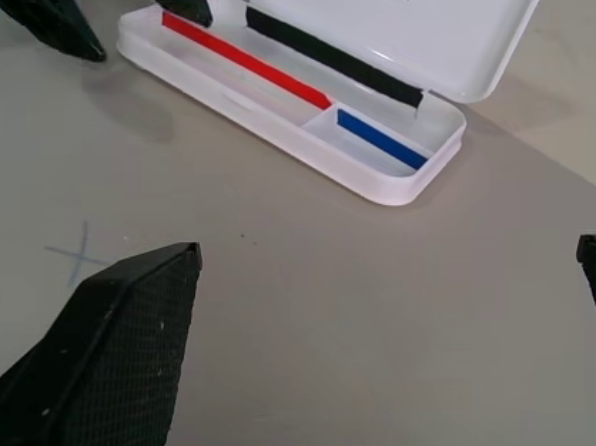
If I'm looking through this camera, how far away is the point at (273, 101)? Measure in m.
About 0.315m.
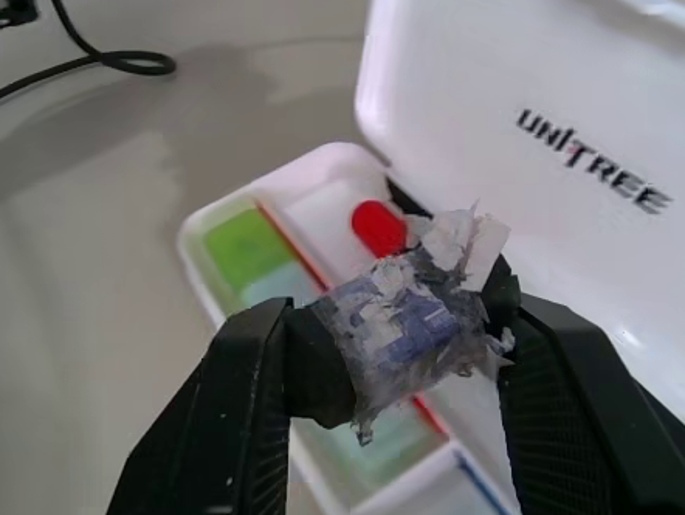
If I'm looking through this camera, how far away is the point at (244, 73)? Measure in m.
About 0.342m.
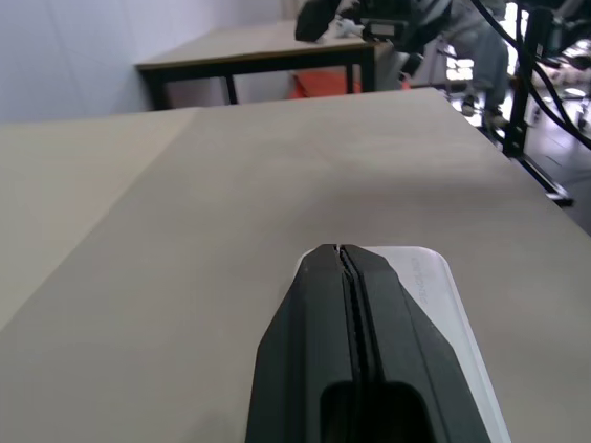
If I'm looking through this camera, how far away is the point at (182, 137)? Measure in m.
About 0.615m.
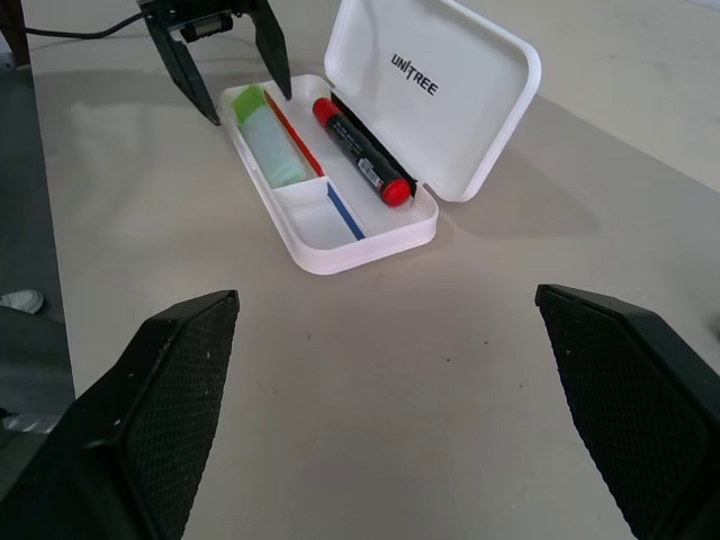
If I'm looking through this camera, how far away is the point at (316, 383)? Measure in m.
About 0.194m.
